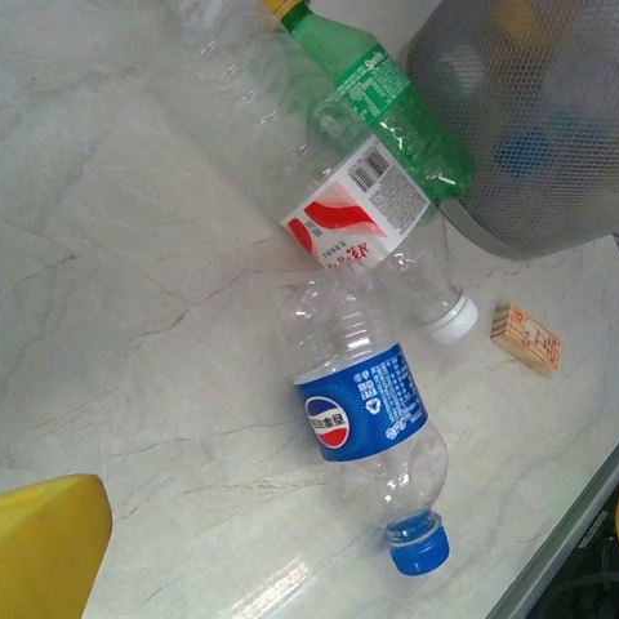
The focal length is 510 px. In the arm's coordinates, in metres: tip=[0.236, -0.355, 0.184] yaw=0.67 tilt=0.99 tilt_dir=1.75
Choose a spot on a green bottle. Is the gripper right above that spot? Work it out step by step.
Green bottle: at (370, 80)
Where the gripper would land: (142, 506)
Offset right in the image ≈ 0.072 m
Offset up in the image ≈ 0.220 m
Image right, in the arm's axes = (cos(yaw), sin(yaw)) = (cos(0.67), sin(0.67)) = (0.784, 0.621)
Image up, in the arm's axes = (-sin(yaw), cos(yaw)) = (-0.621, 0.784)
Move = offset right × image right + offset up × image up = 0.072 × (0.784, 0.621) + 0.220 × (-0.621, 0.784) = (-0.080, 0.217) m
Goal = tip + move = (0.236, -0.355) + (-0.080, 0.217) = (0.156, -0.138) m
Distance to move = √((-0.080)² + 0.217²) = 0.231 m
Lined up (within 0.02 m)? 0.231 ≥ 0.02, so no
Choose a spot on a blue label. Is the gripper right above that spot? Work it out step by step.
Blue label: at (364, 406)
Where the gripper would land: (142, 506)
Offset right in the image ≈ 0.076 m
Offset up in the image ≈ 0.042 m
Image right, in the arm's axes = (cos(yaw), sin(yaw)) = (cos(0.67), sin(0.67)) = (0.784, 0.621)
Image up, in the arm's axes = (-sin(yaw), cos(yaw)) = (-0.621, 0.784)
Move = offset right × image right + offset up × image up = 0.076 × (0.784, 0.621) + 0.042 × (-0.621, 0.784) = (0.034, 0.080) m
Goal = tip + move = (0.236, -0.355) + (0.034, 0.080) = (0.270, -0.275) m
Distance to move = √(0.034² + 0.080²) = 0.087 m
Lined up (within 0.02 m)? 0.087 ≥ 0.02, so no
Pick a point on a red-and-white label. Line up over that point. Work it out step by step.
Red-and-white label: at (368, 206)
Where the gripper would land: (142, 506)
Offset right in the image ≈ 0.071 m
Offset up in the image ≈ 0.139 m
Image right, in the arm's axes = (cos(yaw), sin(yaw)) = (cos(0.67), sin(0.67)) = (0.784, 0.621)
Image up, in the arm's axes = (-sin(yaw), cos(yaw)) = (-0.621, 0.784)
Move = offset right × image right + offset up × image up = 0.071 × (0.784, 0.621) + 0.139 × (-0.621, 0.784) = (-0.031, 0.153) m
Goal = tip + move = (0.236, -0.355) + (-0.031, 0.153) = (0.205, -0.202) m
Distance to move = √((-0.031)² + 0.153²) = 0.156 m
Lined up to begin with (within 0.02 m)? 0.156 ≥ 0.02, so no
